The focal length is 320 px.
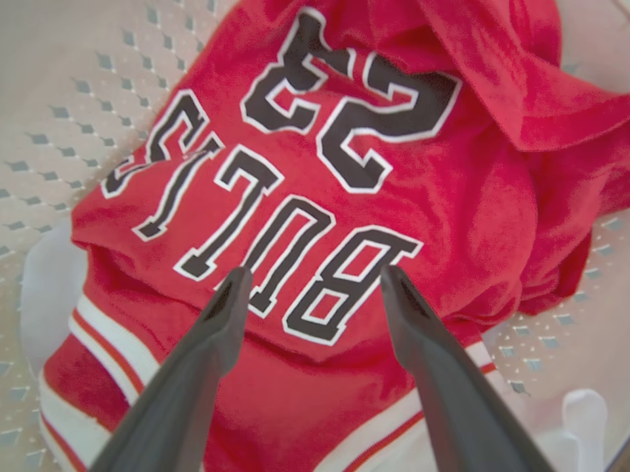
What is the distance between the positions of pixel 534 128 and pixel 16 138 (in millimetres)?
189

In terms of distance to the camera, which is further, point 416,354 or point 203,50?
point 203,50

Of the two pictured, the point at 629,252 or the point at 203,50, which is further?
the point at 203,50

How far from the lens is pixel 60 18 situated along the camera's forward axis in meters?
0.10

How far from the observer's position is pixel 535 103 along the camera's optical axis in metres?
0.12

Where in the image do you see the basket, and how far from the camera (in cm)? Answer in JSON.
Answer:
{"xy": [7, 131], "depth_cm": 10.4}

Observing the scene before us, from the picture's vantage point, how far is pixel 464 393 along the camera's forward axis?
0.201 feet

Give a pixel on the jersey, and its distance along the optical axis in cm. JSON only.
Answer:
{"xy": [348, 196], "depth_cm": 14.6}

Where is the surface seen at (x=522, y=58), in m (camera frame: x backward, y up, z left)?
(-0.124, 0.069, -0.080)

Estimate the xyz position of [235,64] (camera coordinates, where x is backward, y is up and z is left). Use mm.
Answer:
(-160, 85, 39)

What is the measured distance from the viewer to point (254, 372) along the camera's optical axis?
0.13 meters

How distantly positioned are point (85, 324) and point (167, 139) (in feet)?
0.31

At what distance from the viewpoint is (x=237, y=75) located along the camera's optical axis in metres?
0.16

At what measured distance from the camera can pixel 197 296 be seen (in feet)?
0.44

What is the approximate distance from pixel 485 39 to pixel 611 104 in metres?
0.05

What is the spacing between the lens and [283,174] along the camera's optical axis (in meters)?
0.15

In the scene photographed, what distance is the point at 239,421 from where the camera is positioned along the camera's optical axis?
0.13 metres
